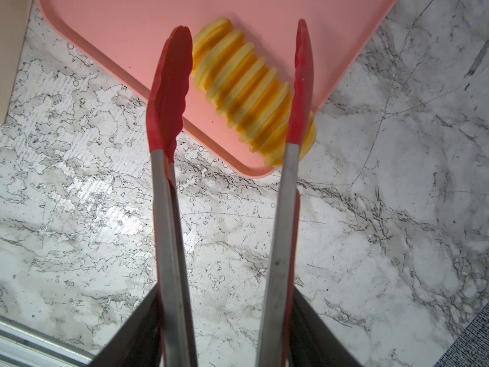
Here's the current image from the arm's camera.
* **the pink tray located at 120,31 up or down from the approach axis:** up
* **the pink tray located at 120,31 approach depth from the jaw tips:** 6.7 inches
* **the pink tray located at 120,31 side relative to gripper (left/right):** left
